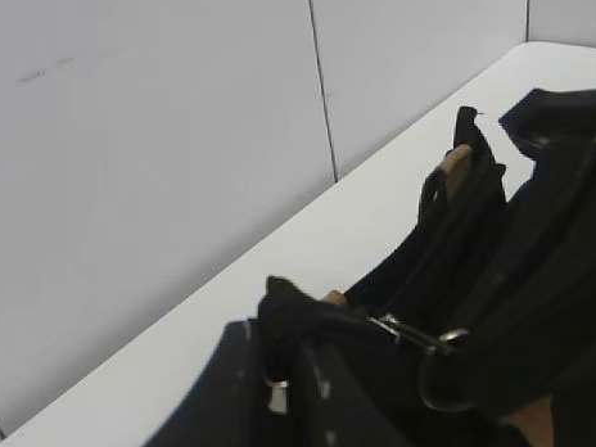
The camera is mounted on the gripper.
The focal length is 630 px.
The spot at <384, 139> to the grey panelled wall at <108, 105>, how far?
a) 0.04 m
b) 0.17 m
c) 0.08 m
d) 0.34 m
d)
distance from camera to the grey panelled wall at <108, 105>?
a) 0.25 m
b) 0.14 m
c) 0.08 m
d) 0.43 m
d)
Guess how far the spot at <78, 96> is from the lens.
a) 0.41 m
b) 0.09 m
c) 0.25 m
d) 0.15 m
a)
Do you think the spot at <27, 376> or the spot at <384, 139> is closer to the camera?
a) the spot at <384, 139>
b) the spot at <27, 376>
b)
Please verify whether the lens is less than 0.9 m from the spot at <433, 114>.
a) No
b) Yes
b)
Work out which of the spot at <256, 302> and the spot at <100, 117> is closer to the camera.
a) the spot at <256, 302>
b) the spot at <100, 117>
b)
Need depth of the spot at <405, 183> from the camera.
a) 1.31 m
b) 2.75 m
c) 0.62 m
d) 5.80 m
c)
